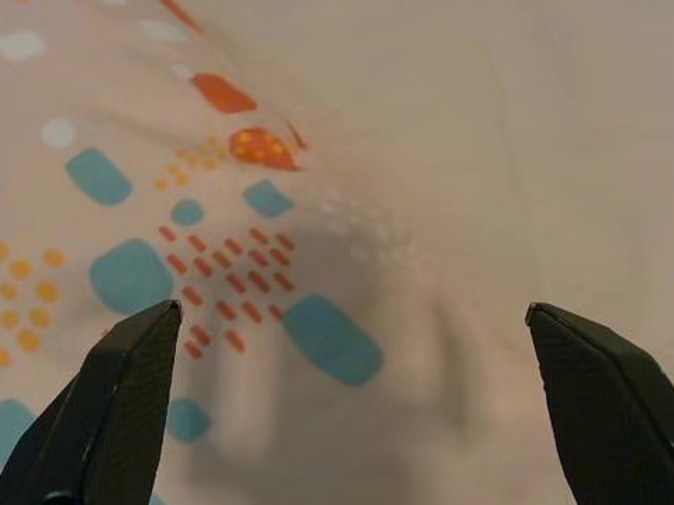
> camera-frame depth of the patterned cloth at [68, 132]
19.7 cm
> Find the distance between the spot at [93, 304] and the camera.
17.6 cm
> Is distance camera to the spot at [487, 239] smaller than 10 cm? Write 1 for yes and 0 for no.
0
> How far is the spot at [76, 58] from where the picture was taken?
21.3 cm
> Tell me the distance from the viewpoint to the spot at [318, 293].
18.8 cm
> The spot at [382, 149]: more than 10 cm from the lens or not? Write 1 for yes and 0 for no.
1
